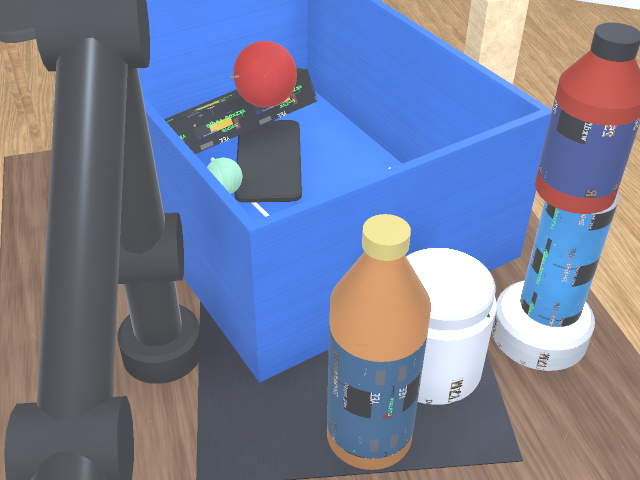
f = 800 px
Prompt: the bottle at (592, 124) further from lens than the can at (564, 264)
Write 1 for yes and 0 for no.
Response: 0

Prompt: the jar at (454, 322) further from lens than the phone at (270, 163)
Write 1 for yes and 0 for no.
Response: 0

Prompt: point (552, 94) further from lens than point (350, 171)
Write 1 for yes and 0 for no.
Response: 1

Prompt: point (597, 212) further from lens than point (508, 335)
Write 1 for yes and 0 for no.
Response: 0

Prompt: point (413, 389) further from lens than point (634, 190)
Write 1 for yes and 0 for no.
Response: 0

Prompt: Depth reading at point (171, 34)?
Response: 0.888 m

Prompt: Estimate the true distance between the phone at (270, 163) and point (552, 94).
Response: 1.939 m

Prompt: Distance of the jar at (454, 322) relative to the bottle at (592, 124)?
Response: 0.172 m

